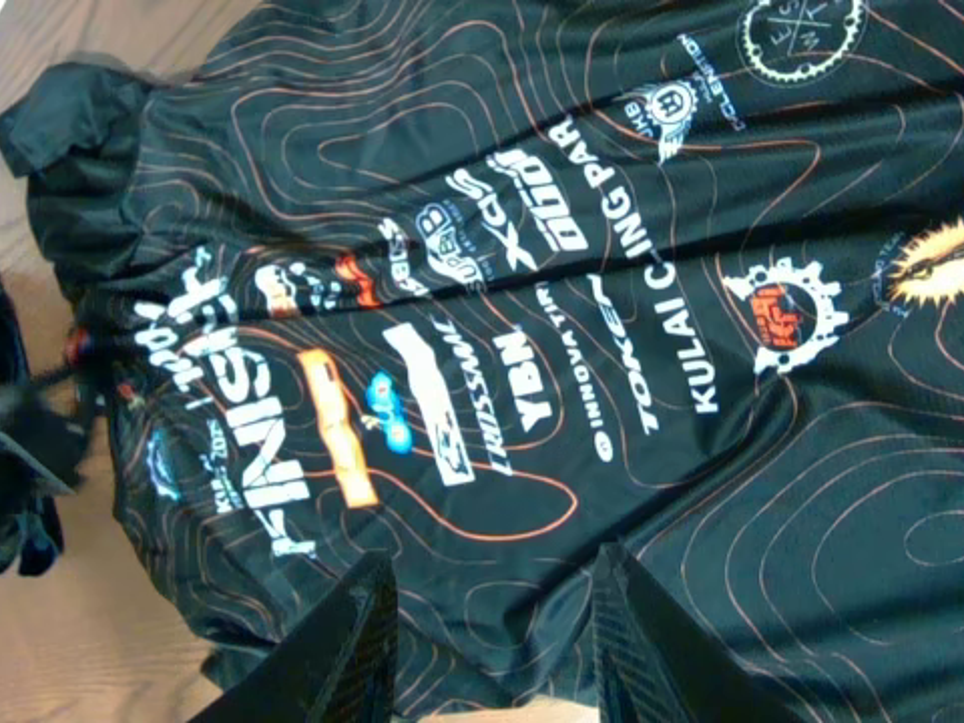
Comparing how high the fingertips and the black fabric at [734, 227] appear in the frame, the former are lower.
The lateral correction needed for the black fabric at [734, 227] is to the right.
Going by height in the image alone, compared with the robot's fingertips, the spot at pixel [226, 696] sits lower.
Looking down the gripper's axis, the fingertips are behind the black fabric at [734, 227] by 7.7 in.
